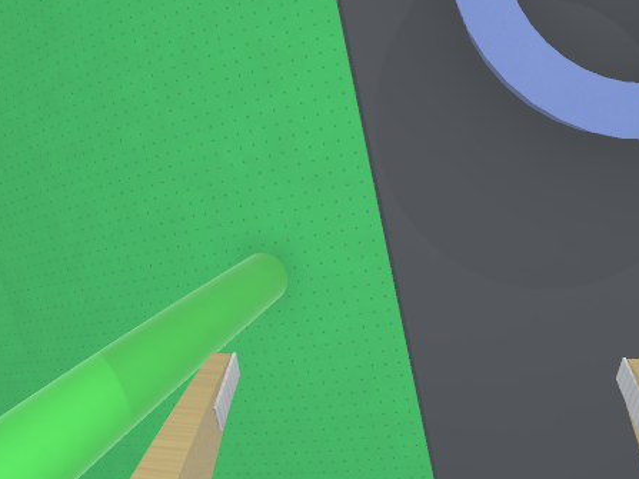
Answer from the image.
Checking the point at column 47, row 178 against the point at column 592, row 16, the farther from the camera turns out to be the point at column 47, row 178.
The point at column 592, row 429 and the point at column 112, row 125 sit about 1.043 meters from each other.
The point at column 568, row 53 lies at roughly 0.168 meters from the camera.
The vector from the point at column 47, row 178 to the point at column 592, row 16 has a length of 1.174 meters.
